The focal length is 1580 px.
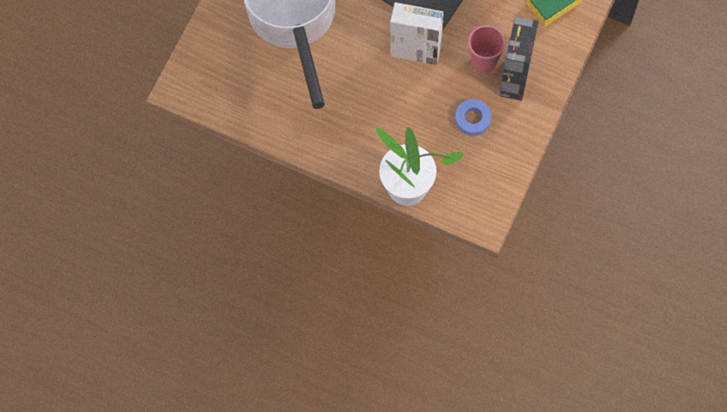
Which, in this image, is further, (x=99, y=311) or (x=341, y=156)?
(x=99, y=311)

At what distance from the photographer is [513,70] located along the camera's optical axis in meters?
2.779

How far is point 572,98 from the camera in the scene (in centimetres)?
383.2

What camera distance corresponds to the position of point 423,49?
112.95 inches

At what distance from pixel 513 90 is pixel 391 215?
93.9cm

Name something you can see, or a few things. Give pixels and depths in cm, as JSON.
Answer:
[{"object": "cup", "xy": [485, 48], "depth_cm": 291.7}]

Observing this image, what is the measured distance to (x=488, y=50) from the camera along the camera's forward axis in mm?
2920

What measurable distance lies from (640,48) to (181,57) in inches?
54.36

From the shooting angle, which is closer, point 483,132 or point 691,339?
point 483,132

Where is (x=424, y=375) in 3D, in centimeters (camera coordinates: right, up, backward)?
(14.1, -38.9, -363.0)

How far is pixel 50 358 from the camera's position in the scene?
12.010 feet

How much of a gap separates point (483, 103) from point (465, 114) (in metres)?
0.039

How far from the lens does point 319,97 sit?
9.118ft

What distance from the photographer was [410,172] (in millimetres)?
2768

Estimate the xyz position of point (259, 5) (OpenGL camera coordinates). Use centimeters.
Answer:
(-19.5, 37.5, -296.6)

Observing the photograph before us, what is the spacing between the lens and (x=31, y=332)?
368.0cm

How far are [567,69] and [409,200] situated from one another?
0.405m

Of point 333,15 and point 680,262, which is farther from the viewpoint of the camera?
point 680,262
